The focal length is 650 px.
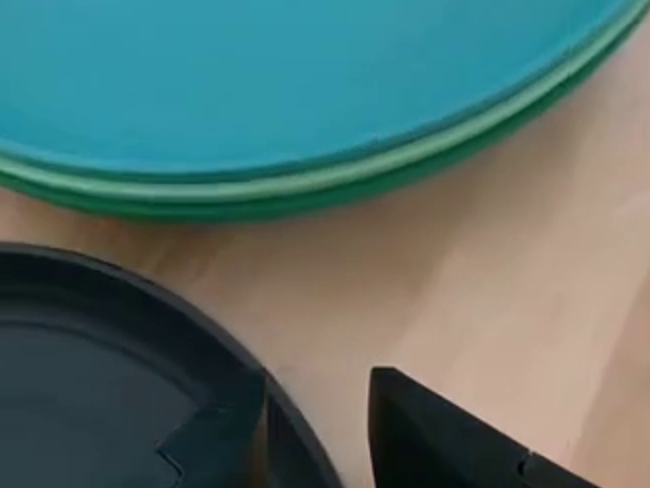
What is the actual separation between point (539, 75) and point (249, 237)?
8.2 centimetres

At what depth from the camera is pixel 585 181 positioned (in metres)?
0.186

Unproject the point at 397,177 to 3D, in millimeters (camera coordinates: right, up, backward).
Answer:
(15, 14, -146)

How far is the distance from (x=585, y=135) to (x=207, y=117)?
0.106 metres

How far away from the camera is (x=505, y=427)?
0.514ft

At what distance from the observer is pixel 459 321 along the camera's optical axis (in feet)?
0.553

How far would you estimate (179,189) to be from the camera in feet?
0.445

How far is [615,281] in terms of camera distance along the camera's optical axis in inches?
6.81

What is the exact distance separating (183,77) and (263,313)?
7.4cm

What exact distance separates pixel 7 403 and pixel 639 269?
16.4cm

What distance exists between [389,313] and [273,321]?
30 millimetres

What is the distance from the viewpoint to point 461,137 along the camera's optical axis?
5.56 inches

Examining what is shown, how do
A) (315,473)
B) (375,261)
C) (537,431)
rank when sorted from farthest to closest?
(375,261), (537,431), (315,473)

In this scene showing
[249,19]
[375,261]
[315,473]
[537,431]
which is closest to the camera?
[315,473]

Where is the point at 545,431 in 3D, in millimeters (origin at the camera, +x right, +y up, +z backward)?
(52, -44, -156)

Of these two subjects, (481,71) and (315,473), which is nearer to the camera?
(315,473)

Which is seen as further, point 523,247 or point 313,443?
point 523,247

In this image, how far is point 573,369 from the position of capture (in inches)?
6.41

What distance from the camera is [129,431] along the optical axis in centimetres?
15.0

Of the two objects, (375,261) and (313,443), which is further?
(375,261)

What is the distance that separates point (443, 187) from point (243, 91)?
6.2 cm

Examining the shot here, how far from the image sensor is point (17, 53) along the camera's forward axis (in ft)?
0.624

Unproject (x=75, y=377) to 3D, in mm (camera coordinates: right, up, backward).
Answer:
(-63, -33, -155)
